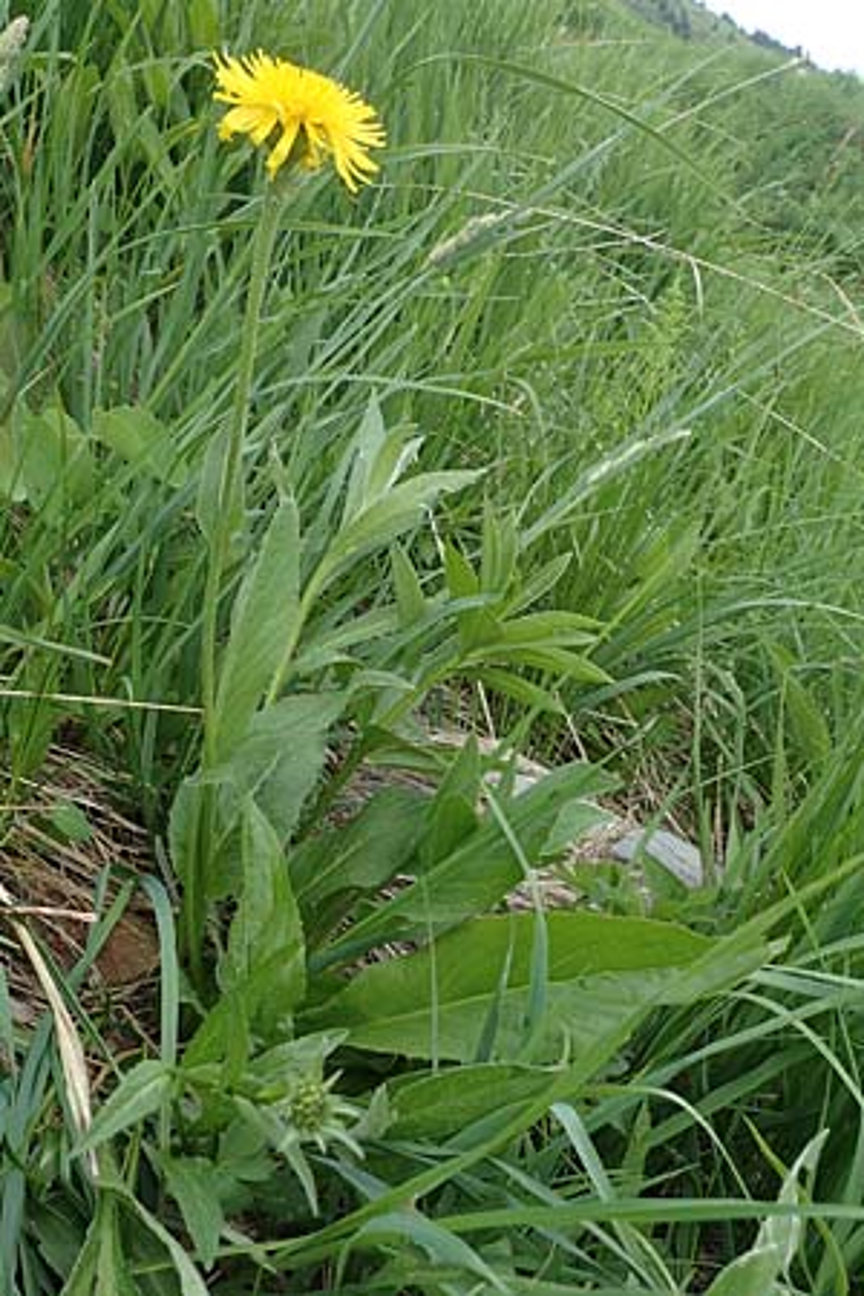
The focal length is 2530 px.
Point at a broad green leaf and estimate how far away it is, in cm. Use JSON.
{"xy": [571, 992], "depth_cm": 76.9}
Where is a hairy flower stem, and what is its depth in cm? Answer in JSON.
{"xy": [214, 574], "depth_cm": 77.2}
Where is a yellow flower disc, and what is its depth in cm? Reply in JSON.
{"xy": [298, 116], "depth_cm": 74.0}
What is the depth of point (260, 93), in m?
0.75
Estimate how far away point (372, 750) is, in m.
0.87
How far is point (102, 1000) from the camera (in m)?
0.80
